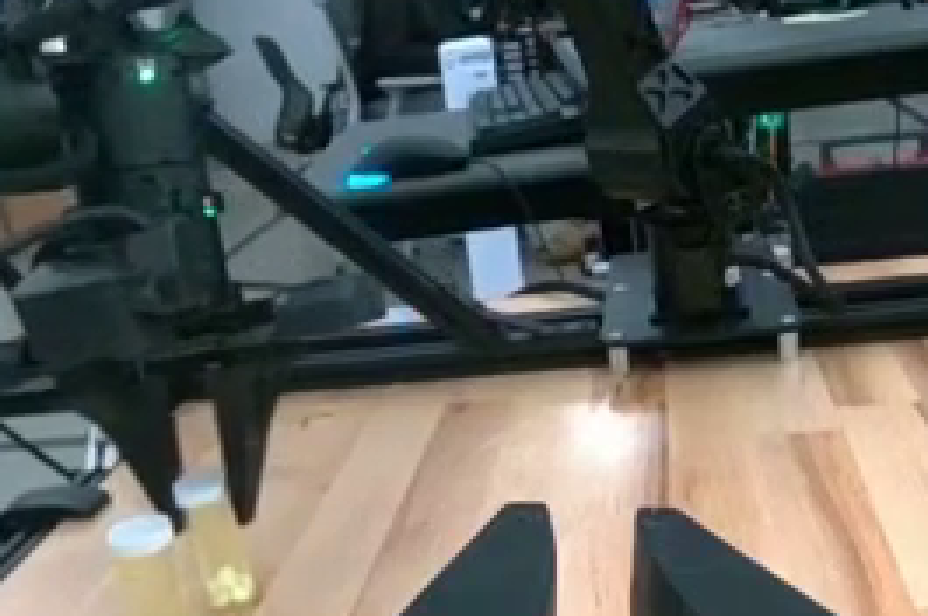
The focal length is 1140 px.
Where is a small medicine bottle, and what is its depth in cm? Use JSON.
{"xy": [211, 526], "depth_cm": 50.5}
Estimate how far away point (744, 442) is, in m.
0.60
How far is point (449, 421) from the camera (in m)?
0.69
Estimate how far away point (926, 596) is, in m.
0.44
